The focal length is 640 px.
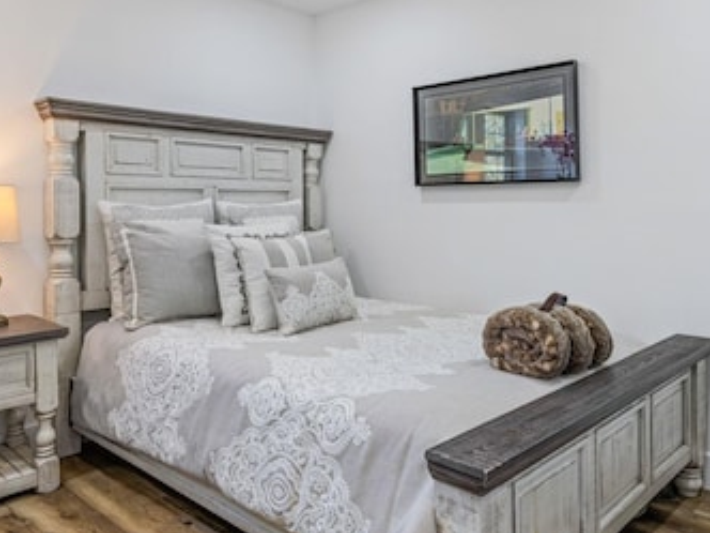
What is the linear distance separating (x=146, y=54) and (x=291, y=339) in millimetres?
1809

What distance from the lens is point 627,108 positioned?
2.84m

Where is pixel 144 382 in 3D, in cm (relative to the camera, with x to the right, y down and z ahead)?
(-84, 45, 258)

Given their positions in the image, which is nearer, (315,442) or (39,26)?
(315,442)

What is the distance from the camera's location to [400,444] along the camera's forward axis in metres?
1.76

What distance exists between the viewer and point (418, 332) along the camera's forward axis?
8.98 ft

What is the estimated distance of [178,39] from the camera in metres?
3.43

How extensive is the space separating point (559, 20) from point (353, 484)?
235 cm

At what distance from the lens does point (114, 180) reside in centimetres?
312

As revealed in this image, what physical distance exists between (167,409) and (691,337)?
211 cm

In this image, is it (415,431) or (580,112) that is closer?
(415,431)

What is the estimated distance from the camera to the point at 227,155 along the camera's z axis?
11.8ft

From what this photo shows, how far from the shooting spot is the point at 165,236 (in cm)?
291

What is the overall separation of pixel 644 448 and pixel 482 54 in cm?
202

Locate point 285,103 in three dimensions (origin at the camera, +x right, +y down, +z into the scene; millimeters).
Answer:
(-450, -1052, 4011)

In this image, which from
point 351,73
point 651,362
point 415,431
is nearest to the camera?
point 415,431

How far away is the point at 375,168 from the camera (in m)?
3.85

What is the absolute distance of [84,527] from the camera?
2.42m

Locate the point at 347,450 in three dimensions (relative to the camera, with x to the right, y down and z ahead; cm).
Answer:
(-2, 50, 185)

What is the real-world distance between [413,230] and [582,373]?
1600 millimetres

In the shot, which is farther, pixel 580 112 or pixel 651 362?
pixel 580 112

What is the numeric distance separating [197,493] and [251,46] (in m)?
2.57

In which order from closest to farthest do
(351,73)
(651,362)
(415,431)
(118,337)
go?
1. (415,431)
2. (651,362)
3. (118,337)
4. (351,73)
